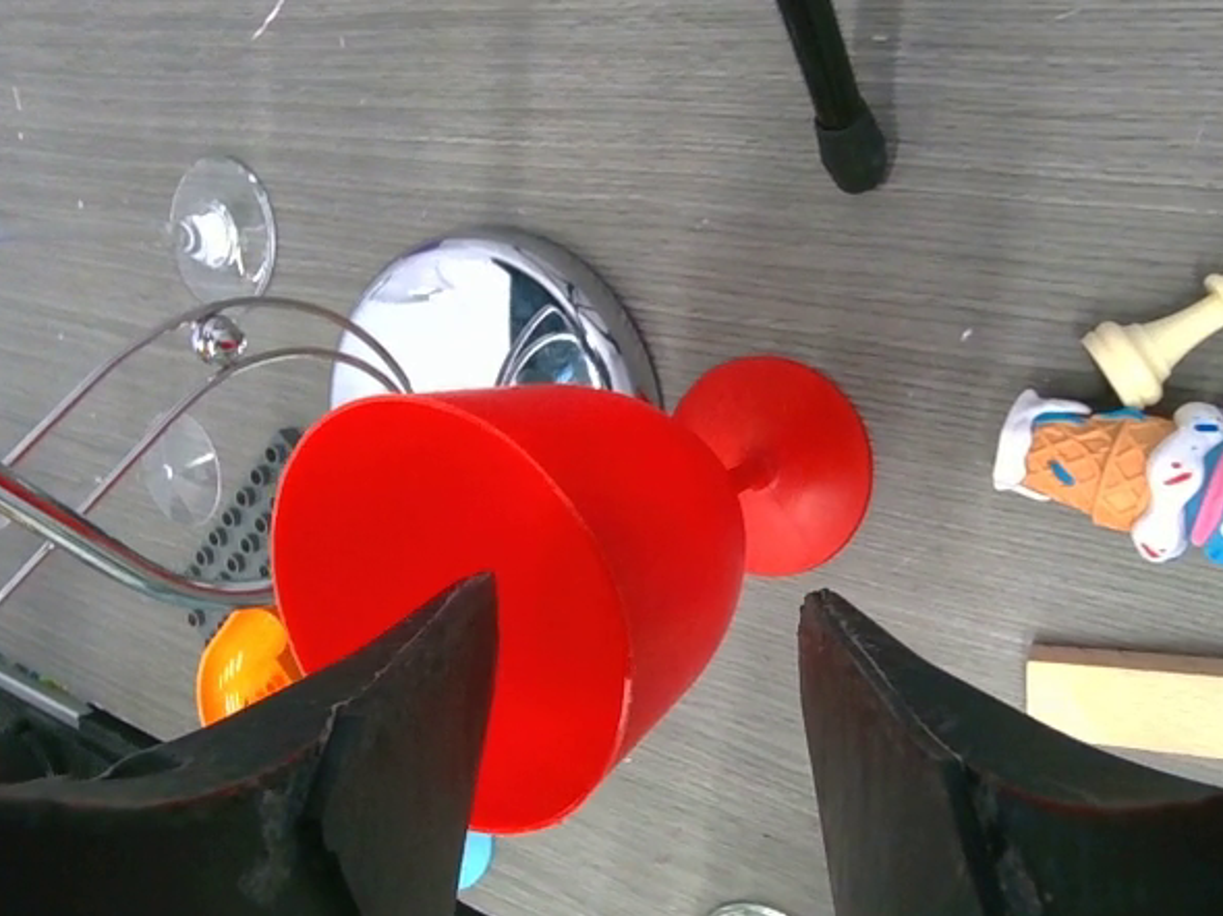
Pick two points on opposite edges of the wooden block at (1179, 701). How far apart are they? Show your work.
Real span: about 2.7 cm
Endpoints: (1175, 752), (1183, 655)
Span in pixels = sqrt((1183 - 1175)^2 + (752 - 655)^2) = 97 px
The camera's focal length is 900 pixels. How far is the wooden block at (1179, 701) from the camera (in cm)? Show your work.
Distance = focal length * real span / span in pixels = 900 * 2.7 / 97 = 25.1 cm
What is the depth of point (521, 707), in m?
0.17
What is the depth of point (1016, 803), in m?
0.06
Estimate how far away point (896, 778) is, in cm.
8.7
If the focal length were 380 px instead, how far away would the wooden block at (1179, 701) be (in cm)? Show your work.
Distance = focal length * real span / span in pixels = 380 * 2.7 / 97 = 10.6 cm
